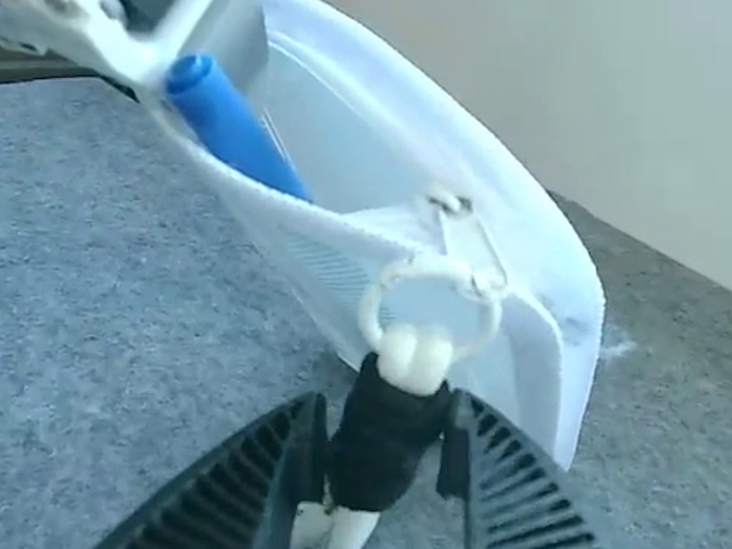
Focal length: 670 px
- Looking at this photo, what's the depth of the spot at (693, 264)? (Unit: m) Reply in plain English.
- From where the picture was taken, the spot at (693, 264) is about 0.490 meters away.
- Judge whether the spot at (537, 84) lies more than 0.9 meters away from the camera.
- Nope.
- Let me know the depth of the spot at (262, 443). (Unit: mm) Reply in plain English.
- The camera is separated from the spot at (262, 443) by 114 millimeters.
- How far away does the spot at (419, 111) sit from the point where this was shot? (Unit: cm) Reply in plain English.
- From the lens, the spot at (419, 111) is about 13.8 centimeters away.
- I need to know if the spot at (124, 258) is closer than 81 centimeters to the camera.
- Yep.
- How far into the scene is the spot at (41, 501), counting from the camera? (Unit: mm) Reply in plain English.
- From where the picture was taken, the spot at (41, 501) is about 249 millimeters away.
